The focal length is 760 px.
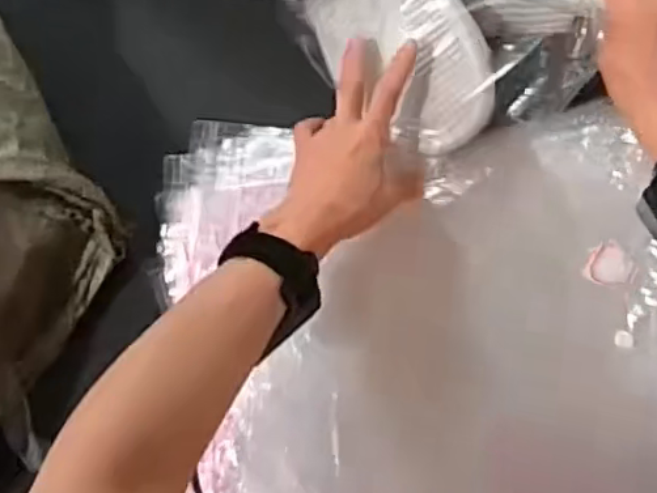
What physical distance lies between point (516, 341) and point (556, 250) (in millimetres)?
77

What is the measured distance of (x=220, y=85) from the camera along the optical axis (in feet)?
2.339

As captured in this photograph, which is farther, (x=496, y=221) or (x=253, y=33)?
(x=253, y=33)

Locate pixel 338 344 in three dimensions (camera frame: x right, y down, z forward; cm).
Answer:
(0.9, 7.4, 57.1)

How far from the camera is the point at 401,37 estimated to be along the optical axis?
1.753ft

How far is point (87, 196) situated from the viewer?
581mm

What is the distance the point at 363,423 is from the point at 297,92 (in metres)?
0.313

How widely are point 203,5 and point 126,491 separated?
0.469 metres

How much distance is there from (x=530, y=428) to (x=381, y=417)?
0.114 metres

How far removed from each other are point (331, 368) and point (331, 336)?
23mm

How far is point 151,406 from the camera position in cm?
36.9

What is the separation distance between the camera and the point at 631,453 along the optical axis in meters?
0.534

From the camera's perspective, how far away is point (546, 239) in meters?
0.561

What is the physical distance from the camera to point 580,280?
552 millimetres

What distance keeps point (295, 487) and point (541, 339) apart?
0.213 meters

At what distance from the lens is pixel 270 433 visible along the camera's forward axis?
566mm

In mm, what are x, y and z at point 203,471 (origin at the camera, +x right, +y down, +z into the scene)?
(-88, 162, 554)

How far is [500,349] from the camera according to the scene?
57.3cm

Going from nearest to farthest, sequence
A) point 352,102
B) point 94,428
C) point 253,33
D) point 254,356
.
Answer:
point 94,428 → point 254,356 → point 352,102 → point 253,33

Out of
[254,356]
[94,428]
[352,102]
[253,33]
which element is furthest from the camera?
[253,33]

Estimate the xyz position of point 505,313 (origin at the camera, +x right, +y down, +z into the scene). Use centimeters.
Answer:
(13.7, 5.2, 57.2)

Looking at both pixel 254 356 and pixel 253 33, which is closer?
pixel 254 356
